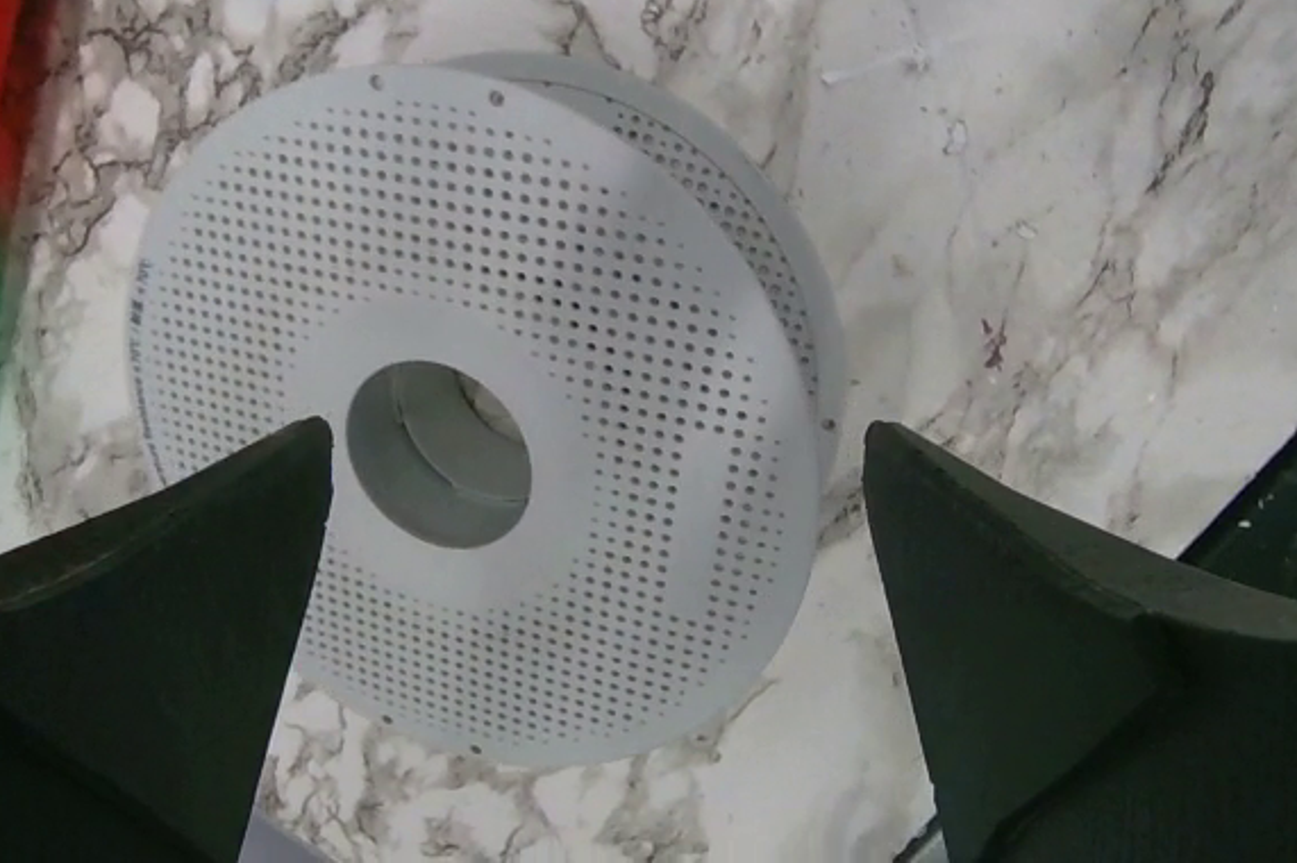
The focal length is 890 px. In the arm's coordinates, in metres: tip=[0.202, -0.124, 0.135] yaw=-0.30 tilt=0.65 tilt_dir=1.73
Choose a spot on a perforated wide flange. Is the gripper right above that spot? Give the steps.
Perforated wide flange: pixel (380, 216)
Where the gripper would land: (686, 342)
Offset right in the picture ≈ -0.076 m
Offset up in the picture ≈ 0.025 m
Picture right, in the arm's axes = (cos(yaw), sin(yaw)) = (cos(-0.30), sin(-0.30)) = (0.955, -0.296)
Picture up, in the arm's axes = (-sin(yaw), cos(yaw)) = (0.296, 0.955)
Move = offset right × picture right + offset up × picture up = -0.076 × (0.955, -0.296) + 0.025 × (0.296, 0.955) = (-0.065, 0.046) m
New position = tip + move = (0.202, -0.124) + (-0.065, 0.046) = (0.137, -0.078) m
Distance to move = √((-0.065)² + 0.046²) = 0.080 m
Lined up (within 0.02 m)? 0.080 ≥ 0.02, so no
